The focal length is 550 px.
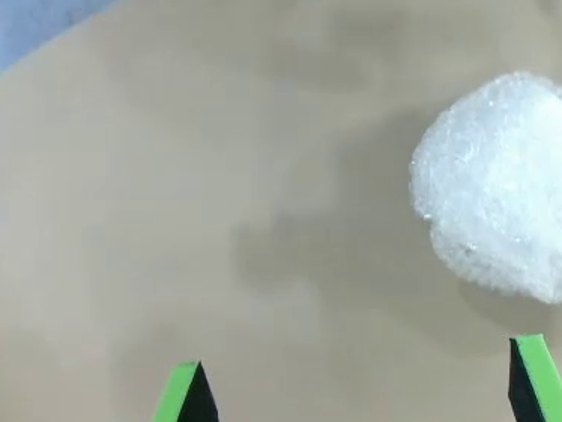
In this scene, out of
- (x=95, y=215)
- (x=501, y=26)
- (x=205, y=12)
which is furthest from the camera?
(x=95, y=215)

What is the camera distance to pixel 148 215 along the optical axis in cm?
29.8

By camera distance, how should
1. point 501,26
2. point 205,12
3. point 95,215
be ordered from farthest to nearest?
point 95,215 > point 205,12 > point 501,26

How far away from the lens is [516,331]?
271 mm

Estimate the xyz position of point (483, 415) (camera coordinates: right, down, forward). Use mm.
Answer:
(111, 116, 278)

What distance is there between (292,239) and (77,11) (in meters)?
1.217

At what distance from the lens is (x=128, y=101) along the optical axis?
294mm

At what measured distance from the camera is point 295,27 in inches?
10.80

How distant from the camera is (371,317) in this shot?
28.3 cm

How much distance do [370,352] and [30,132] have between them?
0.235m

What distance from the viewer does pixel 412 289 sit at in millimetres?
278

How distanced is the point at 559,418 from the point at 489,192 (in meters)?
0.112

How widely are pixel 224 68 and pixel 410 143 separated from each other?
0.105 metres

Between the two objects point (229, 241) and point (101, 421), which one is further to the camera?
point (101, 421)

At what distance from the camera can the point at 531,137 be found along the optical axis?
0.607 feet

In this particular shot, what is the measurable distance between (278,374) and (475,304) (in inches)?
4.50

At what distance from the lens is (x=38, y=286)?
0.316 metres

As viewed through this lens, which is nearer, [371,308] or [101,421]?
[371,308]

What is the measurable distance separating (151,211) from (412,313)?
0.498ft

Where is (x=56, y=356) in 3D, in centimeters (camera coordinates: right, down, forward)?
(-14.4, 9.1, 31.9)

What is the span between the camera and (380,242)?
10.96 inches

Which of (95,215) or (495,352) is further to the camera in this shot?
(95,215)

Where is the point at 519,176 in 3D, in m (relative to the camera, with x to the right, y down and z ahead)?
(0.087, -0.013, 0.188)
